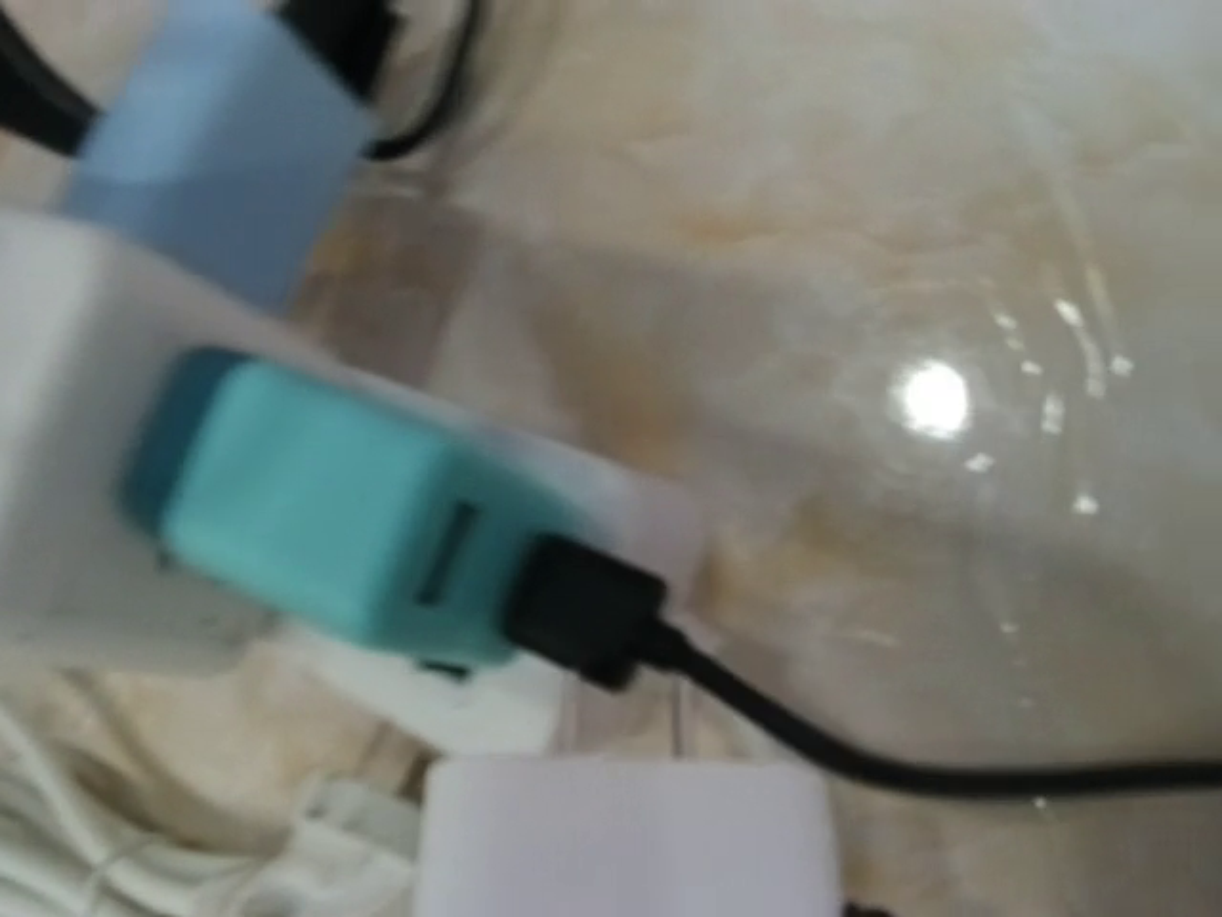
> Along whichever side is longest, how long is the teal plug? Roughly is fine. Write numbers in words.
five centimetres
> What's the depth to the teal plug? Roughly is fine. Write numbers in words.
ten centimetres
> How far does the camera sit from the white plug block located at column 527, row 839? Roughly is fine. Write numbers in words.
eight centimetres
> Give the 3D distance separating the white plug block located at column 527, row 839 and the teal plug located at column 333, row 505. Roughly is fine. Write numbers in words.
four centimetres
